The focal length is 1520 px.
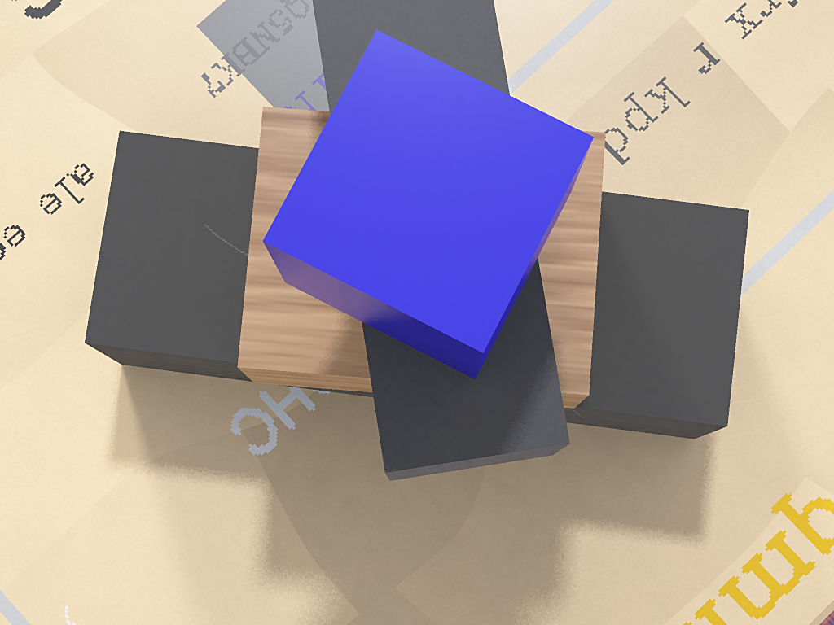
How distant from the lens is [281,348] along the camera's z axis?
27.0 cm

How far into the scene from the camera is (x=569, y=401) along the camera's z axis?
11.12 inches

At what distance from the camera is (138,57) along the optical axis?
0.344 m

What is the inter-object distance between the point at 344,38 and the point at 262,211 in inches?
1.65

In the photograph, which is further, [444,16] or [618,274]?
[618,274]

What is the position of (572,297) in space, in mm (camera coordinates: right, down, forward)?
(28, -3, 271)

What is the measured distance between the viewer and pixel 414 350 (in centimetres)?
23.7

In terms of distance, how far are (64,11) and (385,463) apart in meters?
0.163

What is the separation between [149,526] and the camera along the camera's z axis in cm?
32.9

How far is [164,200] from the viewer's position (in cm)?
30.1

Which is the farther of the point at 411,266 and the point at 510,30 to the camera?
the point at 510,30

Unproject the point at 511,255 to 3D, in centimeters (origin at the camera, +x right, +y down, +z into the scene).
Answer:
(1.3, -0.8, 20.6)

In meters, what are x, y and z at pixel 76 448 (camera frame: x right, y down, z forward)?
(-0.074, 0.030, 0.331)

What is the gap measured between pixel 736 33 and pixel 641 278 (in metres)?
0.078

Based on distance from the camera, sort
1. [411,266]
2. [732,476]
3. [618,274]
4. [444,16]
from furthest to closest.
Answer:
[732,476] > [618,274] > [444,16] > [411,266]

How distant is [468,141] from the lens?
208mm

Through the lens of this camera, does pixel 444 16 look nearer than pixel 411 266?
No

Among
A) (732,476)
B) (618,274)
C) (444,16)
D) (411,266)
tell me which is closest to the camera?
(411,266)

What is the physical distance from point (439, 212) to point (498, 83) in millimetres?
45

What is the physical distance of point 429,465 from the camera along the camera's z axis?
23.5 centimetres

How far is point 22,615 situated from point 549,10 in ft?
0.581

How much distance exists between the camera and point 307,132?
10.85 inches

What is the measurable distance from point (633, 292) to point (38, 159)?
0.138m
